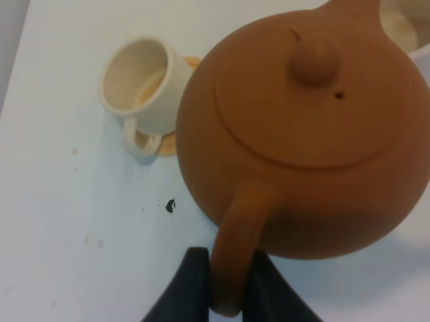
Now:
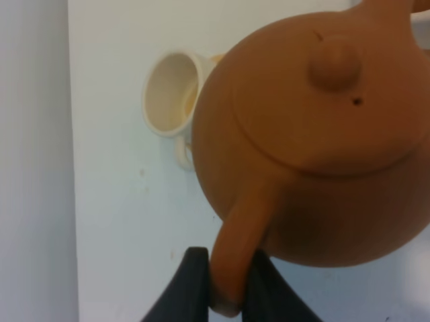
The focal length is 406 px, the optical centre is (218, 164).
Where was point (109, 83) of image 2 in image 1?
[63, 55]
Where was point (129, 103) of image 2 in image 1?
[80, 79]
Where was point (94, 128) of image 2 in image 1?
[33, 95]
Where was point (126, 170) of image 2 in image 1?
[58, 145]
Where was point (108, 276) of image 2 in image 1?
[6, 251]
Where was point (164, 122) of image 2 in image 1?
[119, 102]
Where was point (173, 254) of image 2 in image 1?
[89, 239]
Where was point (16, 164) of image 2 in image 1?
out of view
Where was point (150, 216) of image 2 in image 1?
[73, 196]
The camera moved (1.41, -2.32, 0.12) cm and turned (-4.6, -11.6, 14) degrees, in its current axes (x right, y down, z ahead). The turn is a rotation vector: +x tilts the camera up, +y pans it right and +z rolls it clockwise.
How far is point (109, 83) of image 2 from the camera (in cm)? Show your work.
Same point in image 1: (63, 55)
Lens distortion: small
Corrected for the turn = (63, 55) rotated by (4.6, 11.6, -14) degrees = (124, 57)
Disparity in y = 57 - 83 = -26 px
Pixels from centre = 57 - 164 = -107 px
Depth = (focal length · move down - pixels from centre · move ahead) / disparity = (406 · (-2.32) - (-107) · 0.12) / (-26) = (-941.92 - (-12.84)) / (-26) = -929.08 / (-26) = 35.7 cm
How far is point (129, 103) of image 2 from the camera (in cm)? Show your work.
Same point in image 1: (80, 79)
Lens distortion: small
Corrected for the turn = (80, 79) rotated by (4.6, 11.6, -14) degrees = (145, 75)
Disparity in y = 75 - 103 = -28 px
Pixels from centre = 75 - 164 = -89 px
Depth = (focal length · move down - pixels from centre · move ahead) / disparity = (406 · (-2.32) - (-89) · 0.12) / (-28) = (-941.92 - (-10.68)) / (-28) = -931.24 / (-28) = 33.3 cm
